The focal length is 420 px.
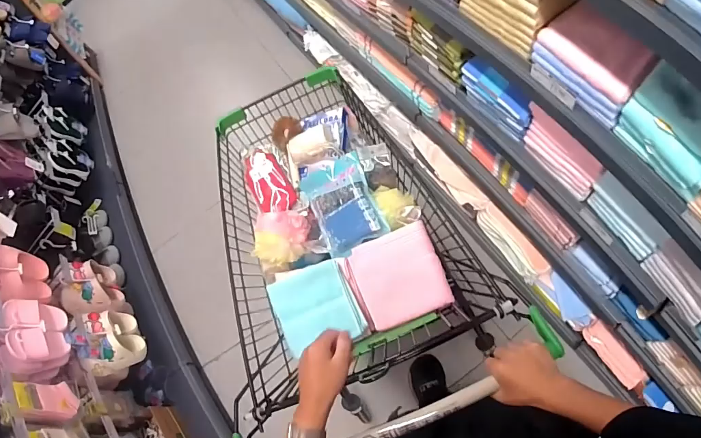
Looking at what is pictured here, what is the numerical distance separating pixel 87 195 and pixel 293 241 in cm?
157.5

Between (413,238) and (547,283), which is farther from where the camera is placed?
(547,283)

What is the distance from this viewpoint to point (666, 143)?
0.486 metres

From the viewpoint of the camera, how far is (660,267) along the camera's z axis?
2.218 ft

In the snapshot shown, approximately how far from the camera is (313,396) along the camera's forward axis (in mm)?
528

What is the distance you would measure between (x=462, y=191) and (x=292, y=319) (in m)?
0.728

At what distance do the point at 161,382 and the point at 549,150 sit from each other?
160.9 cm

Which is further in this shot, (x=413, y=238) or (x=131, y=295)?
(x=131, y=295)

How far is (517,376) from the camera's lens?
0.504m

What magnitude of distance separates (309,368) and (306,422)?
76 mm

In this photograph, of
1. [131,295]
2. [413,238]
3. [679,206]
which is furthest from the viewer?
[131,295]

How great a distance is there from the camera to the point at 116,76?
2414mm

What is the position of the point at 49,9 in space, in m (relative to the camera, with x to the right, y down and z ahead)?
(-1.897, -1.206, 1.862)

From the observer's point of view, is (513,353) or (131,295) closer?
(513,353)

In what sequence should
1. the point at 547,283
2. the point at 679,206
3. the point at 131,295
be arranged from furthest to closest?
the point at 131,295, the point at 547,283, the point at 679,206

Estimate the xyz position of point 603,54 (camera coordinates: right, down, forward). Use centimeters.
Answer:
(41.2, -25.9, 55.9)

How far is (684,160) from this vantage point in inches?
18.43

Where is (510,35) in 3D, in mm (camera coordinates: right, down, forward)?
(286, -323, 662)

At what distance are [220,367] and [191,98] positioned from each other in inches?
54.65

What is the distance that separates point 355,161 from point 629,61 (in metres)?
0.636

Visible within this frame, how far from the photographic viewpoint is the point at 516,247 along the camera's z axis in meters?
1.246

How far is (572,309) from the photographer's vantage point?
3.823ft

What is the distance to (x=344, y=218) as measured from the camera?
95.0 cm
